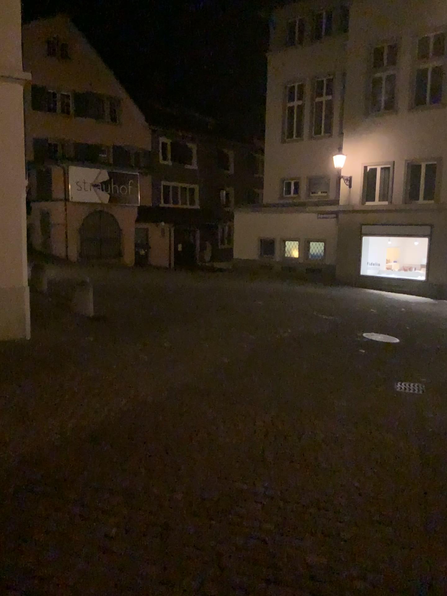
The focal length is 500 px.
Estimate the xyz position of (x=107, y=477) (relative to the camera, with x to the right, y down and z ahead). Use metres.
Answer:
(-0.77, 1.24, 3.30)

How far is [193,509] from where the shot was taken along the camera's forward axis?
9.80 feet

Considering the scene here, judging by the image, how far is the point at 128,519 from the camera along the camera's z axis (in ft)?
9.23

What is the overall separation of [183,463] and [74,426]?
1086 mm

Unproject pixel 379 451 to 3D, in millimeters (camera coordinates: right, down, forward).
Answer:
(1321, 1349, 4172)

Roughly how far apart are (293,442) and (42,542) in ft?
7.43

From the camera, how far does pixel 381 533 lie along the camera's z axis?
291 cm

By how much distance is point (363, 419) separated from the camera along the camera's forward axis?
4.93 meters

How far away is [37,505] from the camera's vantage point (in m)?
2.89

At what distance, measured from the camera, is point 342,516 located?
3.06 meters

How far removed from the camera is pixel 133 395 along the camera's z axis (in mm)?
4980

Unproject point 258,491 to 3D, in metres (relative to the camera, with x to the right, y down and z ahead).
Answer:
(0.24, 1.33, 3.31)

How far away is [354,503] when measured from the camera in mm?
3252

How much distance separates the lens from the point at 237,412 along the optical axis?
4.80m
